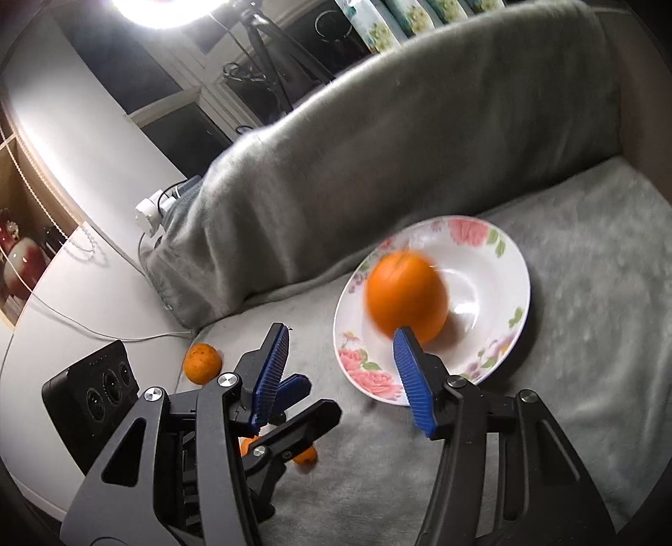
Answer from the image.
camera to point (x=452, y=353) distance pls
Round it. It's roughly 18 cm from the lens.
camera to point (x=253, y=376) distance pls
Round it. It's roughly 8 cm from the lens.
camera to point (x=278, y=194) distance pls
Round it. It's roughly 27 cm from the lens.
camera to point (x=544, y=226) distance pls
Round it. It's roughly 19 cm from the lens.
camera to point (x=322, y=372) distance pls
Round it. It's roughly 25 cm from the lens.
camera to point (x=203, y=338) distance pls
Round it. It's roughly 48 cm from the lens.
